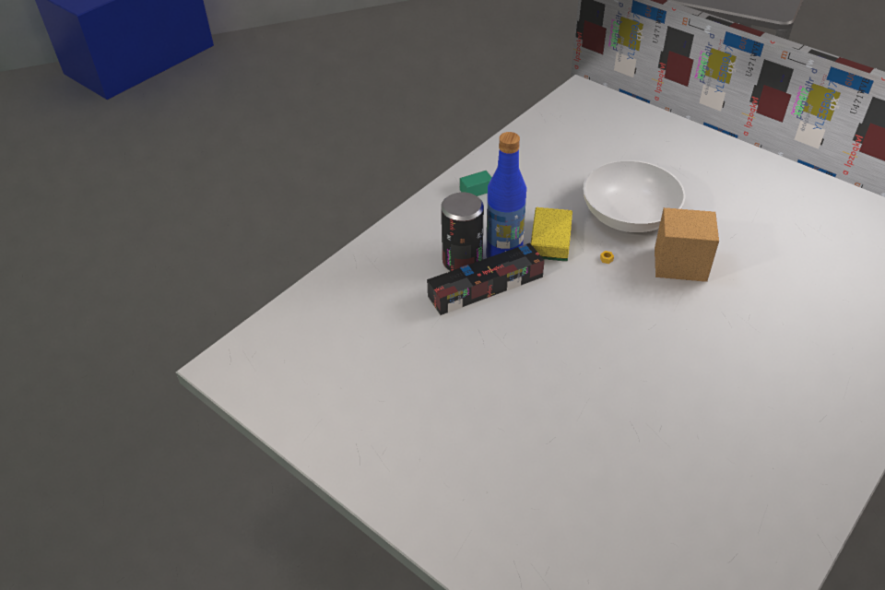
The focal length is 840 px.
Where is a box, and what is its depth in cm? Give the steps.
Position in the image: (686, 244)
Opposite edges: (683, 279), (689, 210)
Span in pixels = √((689 - 683)² + (279 - 210)²) = 69 px
Physical span ≈ 11.0 cm
Distance = focal length · physical span / span in pixels = 840 · 11.0 / 69 = 133.9 cm
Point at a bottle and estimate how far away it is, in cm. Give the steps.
Position in the image: (506, 199)
Opposite edges: (488, 194), (526, 195)
Span in pixels = √((526 - 488)² + (195 - 194)²) = 38 px
Physical span ≈ 5.7 cm
Distance = focal length · physical span / span in pixels = 840 · 5.7 / 38 = 126.0 cm
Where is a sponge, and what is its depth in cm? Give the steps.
Position in the image: (551, 233)
Opposite edges: (532, 232), (570, 236)
Span in pixels = √((570 - 532)² + (236 - 232)²) = 38 px
Physical span ≈ 6.1 cm
Distance = focal length · physical span / span in pixels = 840 · 6.1 / 38 = 134.8 cm
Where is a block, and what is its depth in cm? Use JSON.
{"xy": [475, 183], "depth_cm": 146.5}
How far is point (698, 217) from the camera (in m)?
1.302
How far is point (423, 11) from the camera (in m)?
3.788
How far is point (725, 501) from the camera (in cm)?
105.5
